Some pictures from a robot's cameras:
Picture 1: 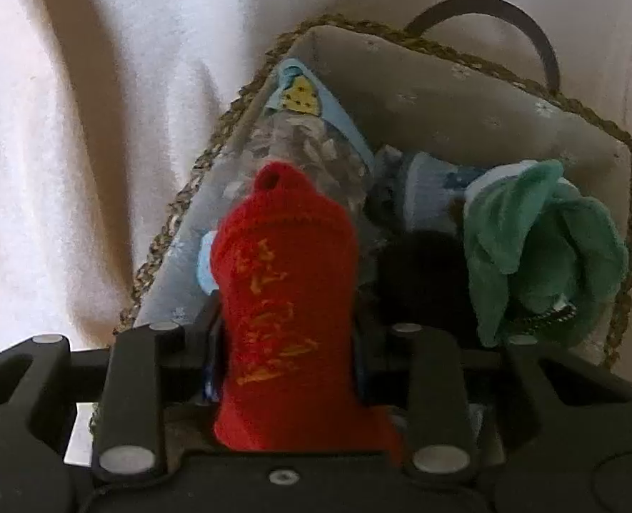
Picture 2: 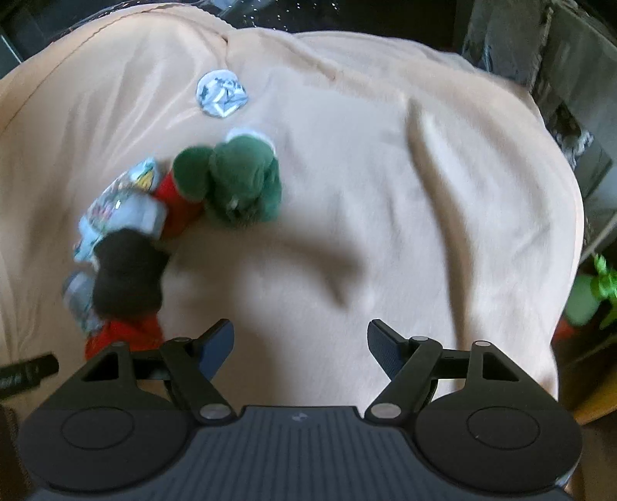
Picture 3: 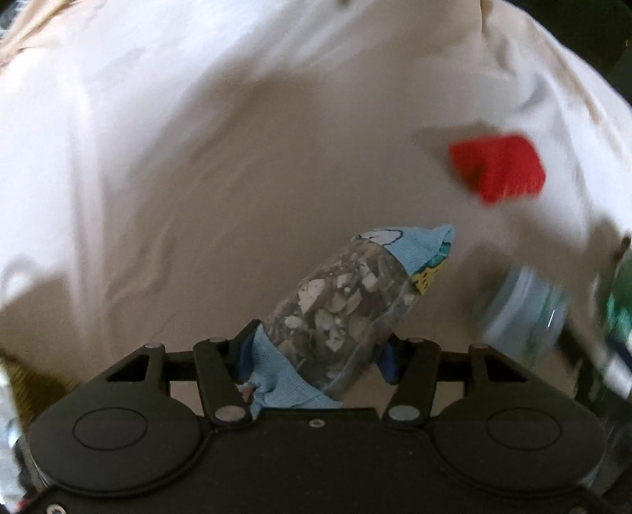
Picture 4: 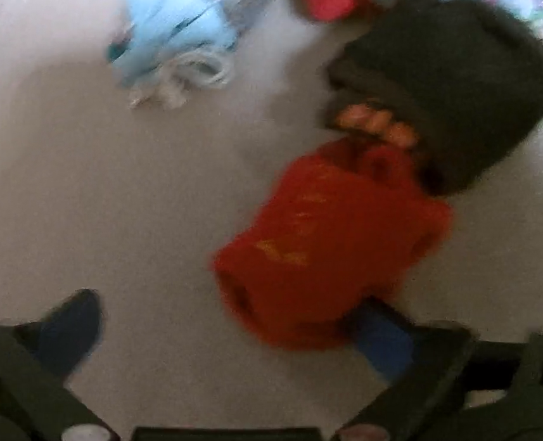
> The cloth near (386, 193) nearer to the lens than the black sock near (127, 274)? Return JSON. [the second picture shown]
{"answer": false}
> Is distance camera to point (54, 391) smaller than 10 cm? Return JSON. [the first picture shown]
{"answer": true}
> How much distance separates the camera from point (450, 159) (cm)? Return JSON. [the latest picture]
{"answer_cm": 14}
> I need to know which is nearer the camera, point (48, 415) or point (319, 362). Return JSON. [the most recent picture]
{"answer": "point (48, 415)"}
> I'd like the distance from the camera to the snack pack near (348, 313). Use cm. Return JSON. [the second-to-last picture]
{"answer_cm": 11}
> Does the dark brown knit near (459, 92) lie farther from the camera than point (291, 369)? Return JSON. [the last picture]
{"answer": false}
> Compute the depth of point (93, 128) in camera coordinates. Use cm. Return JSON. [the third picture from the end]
{"answer_cm": 27}
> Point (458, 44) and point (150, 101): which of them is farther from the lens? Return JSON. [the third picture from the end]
{"answer": "point (458, 44)"}
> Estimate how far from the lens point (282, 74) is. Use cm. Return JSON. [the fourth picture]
{"answer_cm": 20}
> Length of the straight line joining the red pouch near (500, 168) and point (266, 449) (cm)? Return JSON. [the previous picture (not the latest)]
{"answer_cm": 21}
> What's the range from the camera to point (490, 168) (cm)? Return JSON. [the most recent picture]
{"answer_cm": 15}
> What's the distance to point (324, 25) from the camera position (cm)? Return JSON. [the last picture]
{"answer_cm": 20}
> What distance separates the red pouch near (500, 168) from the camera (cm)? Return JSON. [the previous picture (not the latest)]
{"answer_cm": 17}
